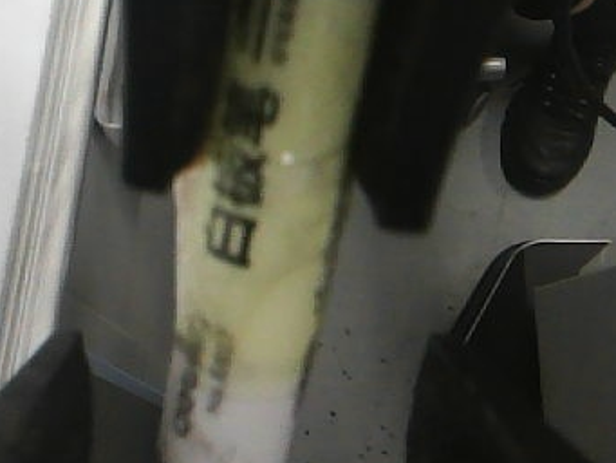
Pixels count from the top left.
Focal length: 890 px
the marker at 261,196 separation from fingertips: 0.042 m
